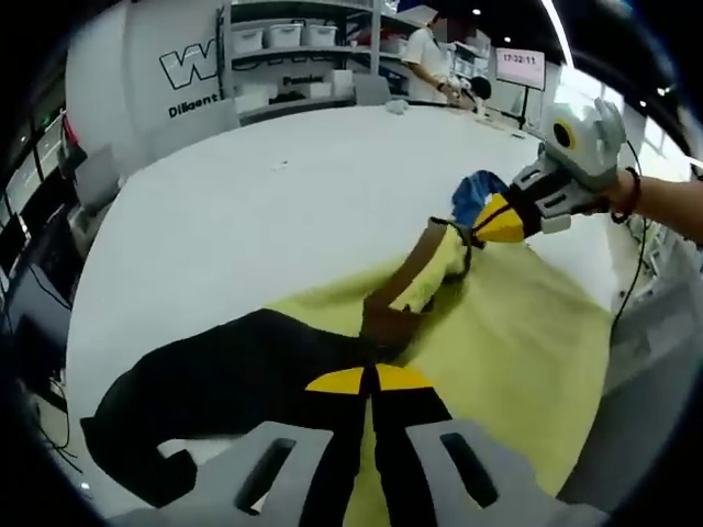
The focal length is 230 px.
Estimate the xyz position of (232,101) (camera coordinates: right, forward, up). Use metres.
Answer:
(-0.563, 0.756, 0.734)

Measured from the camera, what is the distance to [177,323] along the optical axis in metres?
0.166

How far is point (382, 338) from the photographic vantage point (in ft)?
0.422

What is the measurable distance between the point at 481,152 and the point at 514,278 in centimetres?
50.6

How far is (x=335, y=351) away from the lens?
13.8 cm

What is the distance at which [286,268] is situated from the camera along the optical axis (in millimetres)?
218

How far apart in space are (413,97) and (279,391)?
1791 mm

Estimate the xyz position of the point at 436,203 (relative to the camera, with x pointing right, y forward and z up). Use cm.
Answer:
(11.4, 31.1, 8.5)

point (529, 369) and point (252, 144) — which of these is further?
point (252, 144)

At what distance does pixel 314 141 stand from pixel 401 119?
46.2 cm

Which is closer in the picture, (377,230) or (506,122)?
(377,230)

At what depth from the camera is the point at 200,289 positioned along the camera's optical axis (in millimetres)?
195

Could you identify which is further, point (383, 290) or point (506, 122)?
point (506, 122)

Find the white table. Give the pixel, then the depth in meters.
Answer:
[275, 209], 0.292 meters

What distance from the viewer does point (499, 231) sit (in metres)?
0.184

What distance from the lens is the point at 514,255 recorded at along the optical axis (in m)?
0.237

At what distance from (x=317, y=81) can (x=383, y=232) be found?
296.1 centimetres

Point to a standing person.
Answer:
[424,62]

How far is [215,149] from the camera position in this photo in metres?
0.538
